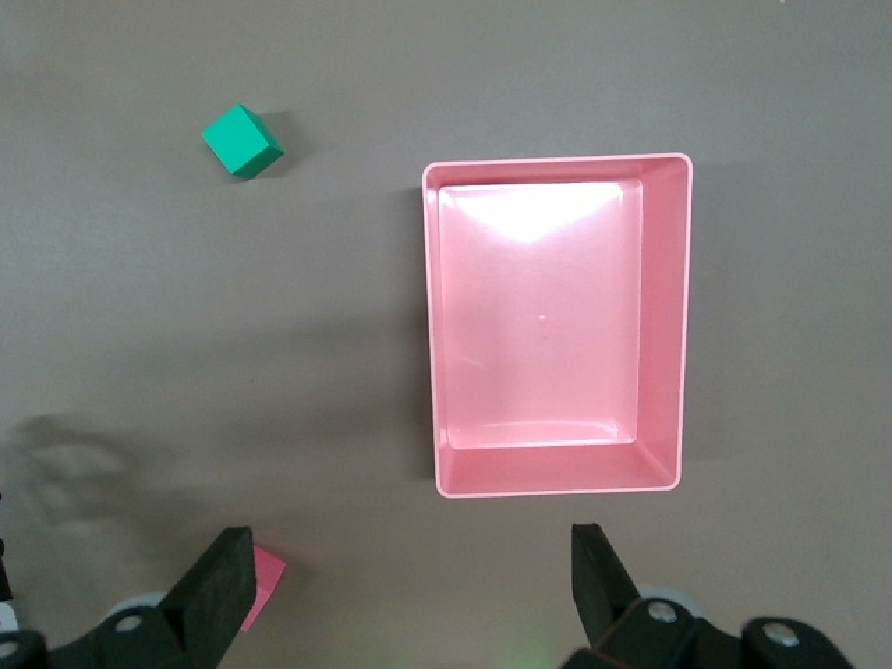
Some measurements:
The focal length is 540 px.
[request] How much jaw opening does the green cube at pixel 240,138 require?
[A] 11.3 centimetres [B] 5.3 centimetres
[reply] [B]
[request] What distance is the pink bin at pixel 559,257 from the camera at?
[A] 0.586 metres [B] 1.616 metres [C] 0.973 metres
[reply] [A]
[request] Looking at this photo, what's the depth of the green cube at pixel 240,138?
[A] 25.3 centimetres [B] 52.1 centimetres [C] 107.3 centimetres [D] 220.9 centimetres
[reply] [B]
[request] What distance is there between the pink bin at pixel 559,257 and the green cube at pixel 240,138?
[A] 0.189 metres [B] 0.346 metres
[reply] [B]
